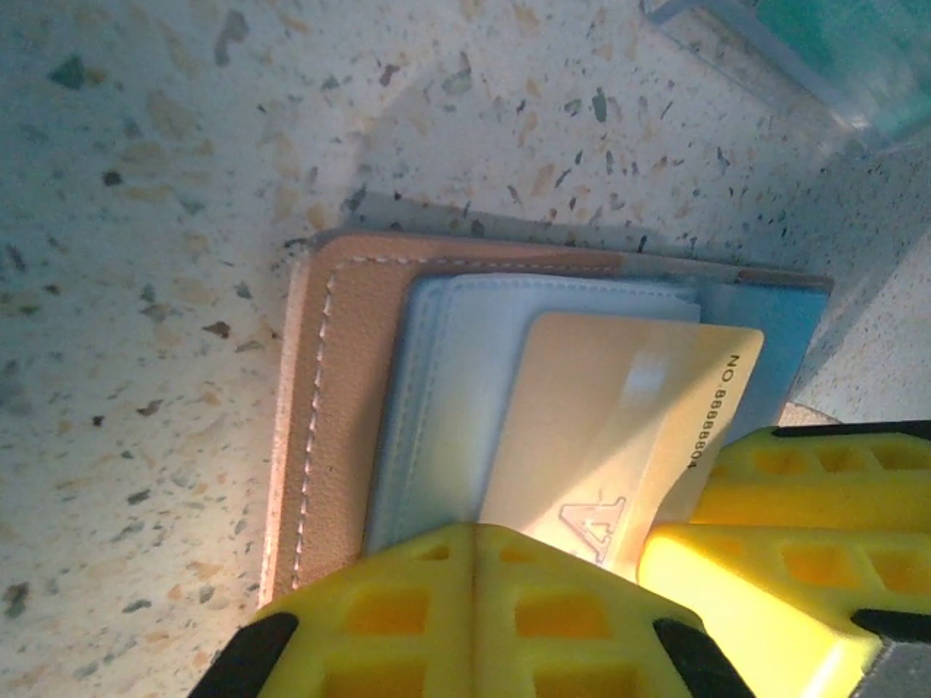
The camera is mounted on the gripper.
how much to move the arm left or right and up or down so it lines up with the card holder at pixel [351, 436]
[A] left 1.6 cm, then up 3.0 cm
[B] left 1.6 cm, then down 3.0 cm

[A]

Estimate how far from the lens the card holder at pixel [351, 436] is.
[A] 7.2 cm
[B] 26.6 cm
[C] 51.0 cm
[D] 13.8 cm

[A]

